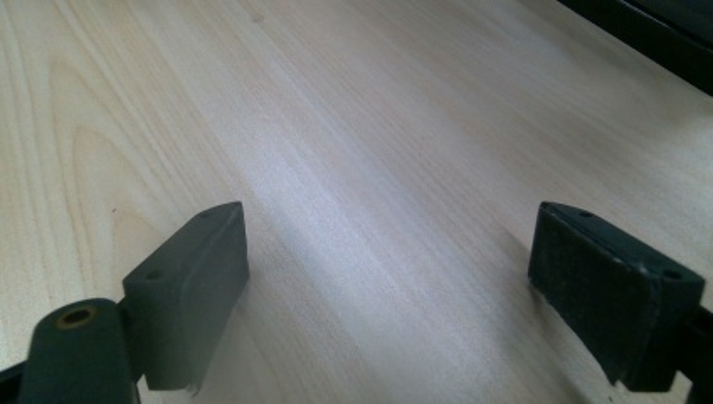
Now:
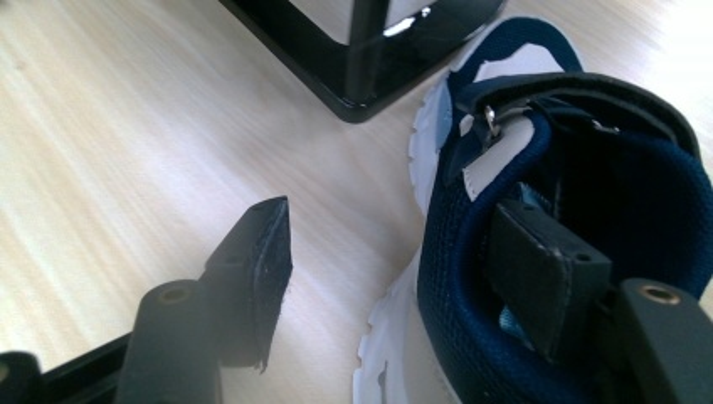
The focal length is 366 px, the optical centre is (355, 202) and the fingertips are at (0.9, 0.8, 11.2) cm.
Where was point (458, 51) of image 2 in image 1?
out of view
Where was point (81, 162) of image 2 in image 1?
[348, 134]
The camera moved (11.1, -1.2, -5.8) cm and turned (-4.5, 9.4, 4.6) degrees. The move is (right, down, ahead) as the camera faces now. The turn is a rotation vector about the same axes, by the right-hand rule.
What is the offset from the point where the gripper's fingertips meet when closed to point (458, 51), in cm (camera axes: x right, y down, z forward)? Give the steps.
In image 1: out of view, so can't triangulate
Estimated depth: about 22.8 cm
Right of the camera = (x - centre x) * depth / focal length = (458 - 355) * 22.8 / 366 = 6.4 cm
Down from the camera = (y - centre y) * depth / focal length = (51 - 202) * 22.8 / 366 = -9.4 cm
Offset = (right, down, depth) - fingertips = (6.4, -9.4, 22.8) - (0.9, 0.8, 11.2) = (5.5, -10.2, 11.6) cm
Would the fingertips close on that exact spot? no
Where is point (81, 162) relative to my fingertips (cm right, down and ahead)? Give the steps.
In image 1: (348, 134)
Lens distortion: small
Corrected for the turn = (348, 134) rotated by (4.5, -9.4, -4.6) degrees = (280, 105)
Shift in x = 280 - 81 = 199 px
Pixels from centre = 280 - 355 = -75 px
Depth = (focal length * move right - pixels from centre * move ahead) / shift = (366 * 11.1 - (-75) * (-5.8)) / 199 = (4062.6 - 435) / 199 = 3627.6 / 199 = 18.2 cm
Right of the camera: about -13.8 cm
Down from the camera: about -2.0 cm
Offset = (right, down, depth) - fingertips = (-13.8, -2.0, 18.2) - (0.9, 0.8, 11.2) = (-14.7, -2.8, 7.0) cm
Would the fingertips close on that exact spot? no
